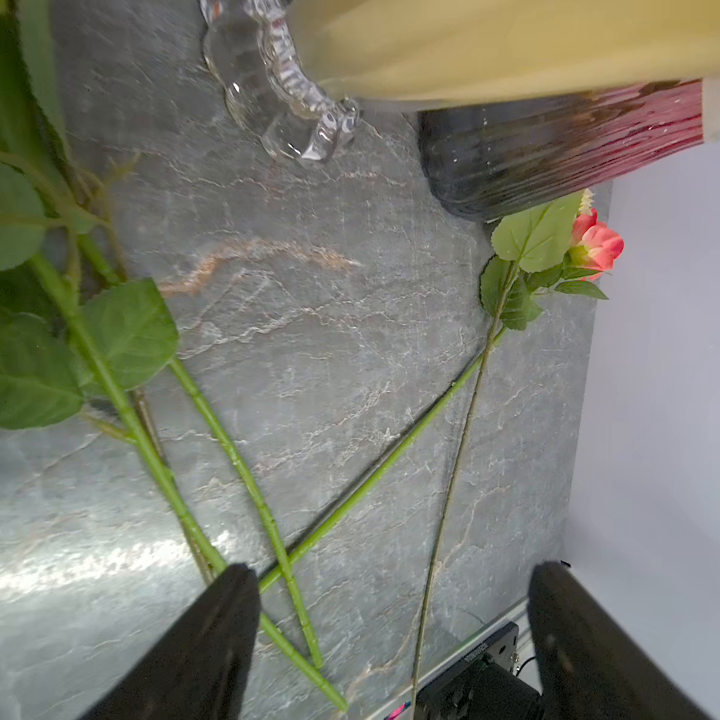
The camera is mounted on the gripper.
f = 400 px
Question: Moving sideways, through which edge could the flower at 596,243 leave the frame only after the longer trip: left or right?
a. left
b. right
Answer: a. left

Question: Suppose someone stood far beyond both objects, looking straight back toward the camera. Which would be nearer to them, the flower at 596,243 or the leaf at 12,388?
a. the leaf
b. the flower
Answer: b. the flower

Question: If you trim the photo inward from its left edge, which gets cut off first, the leaf or the flower at 596,243?
a. the leaf
b. the flower
Answer: a. the leaf

Question: If you rotated this photo by 180 degrees, would the leaf be the higher of the two, compared with the flower at 596,243?
a. no
b. yes
Answer: b. yes

Question: Which way does the leaf travel if it's shoved outward, away from the photo's middle, right or left?
a. right
b. left
Answer: b. left

Question: Pulled directly away from the camera, would the flower at 596,243 lead the way ahead of the leaf?
a. yes
b. no
Answer: a. yes

